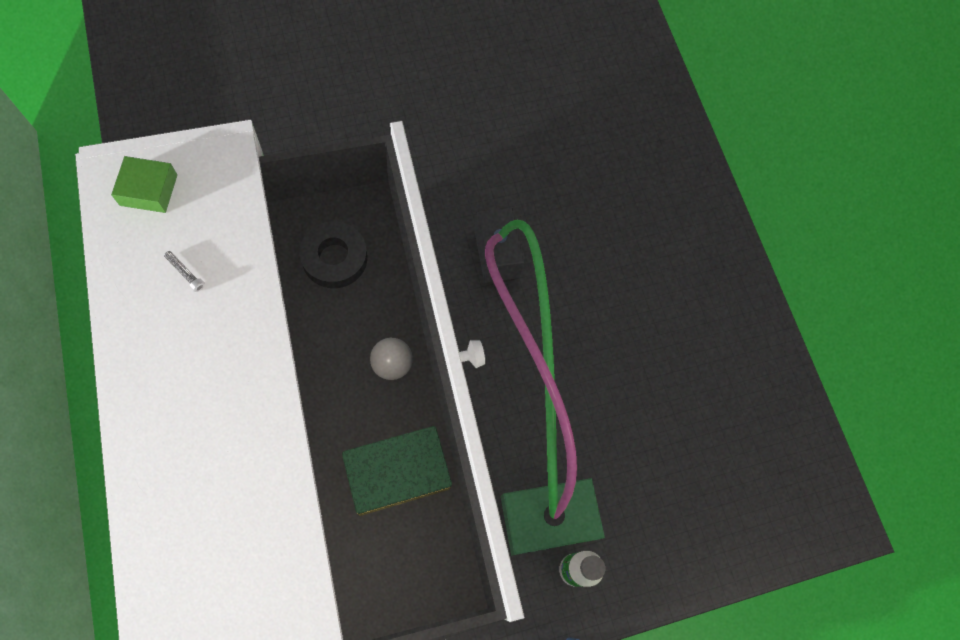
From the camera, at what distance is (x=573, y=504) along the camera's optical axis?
1077 mm

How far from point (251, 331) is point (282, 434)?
0.10m

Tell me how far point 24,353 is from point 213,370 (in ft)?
3.79

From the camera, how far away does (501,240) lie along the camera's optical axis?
3.847ft

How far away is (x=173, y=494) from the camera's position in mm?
626

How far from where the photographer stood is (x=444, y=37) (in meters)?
1.38

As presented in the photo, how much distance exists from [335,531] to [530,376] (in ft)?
1.67

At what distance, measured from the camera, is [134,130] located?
4.153 ft

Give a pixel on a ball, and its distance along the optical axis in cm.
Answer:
(391,358), 75.1 cm

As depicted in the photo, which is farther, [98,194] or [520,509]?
[520,509]

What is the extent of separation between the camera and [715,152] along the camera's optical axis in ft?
4.39

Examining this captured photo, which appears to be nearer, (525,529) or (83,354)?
(525,529)

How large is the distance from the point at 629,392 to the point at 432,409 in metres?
0.49

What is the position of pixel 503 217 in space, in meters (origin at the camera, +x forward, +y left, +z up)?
(1.191, -0.037, 0.160)

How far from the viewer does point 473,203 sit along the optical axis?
49.96 inches

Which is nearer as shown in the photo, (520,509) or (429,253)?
(429,253)

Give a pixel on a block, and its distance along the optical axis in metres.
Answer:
(144, 184), 0.692 metres

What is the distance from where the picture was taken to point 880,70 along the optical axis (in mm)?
2229

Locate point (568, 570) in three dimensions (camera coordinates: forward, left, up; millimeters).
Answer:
(1021, -118, -335)
